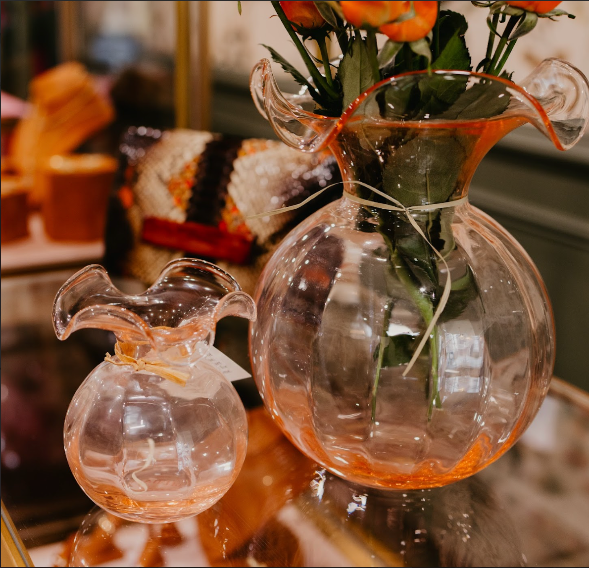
**Going by actual dimensions, which is the bigger object here, the raffia bow at 148,366 or the small glass vase at 155,393?**
small glass vase

**What distance is there between the white price tag at 225,365 and the small glass vase at 155,393? I need it in millimetres. Number only.**
161

**Is the white price tag at 225,365 nearer the camera than the small glass vase at 155,393, or is it the reverse?**
small glass vase

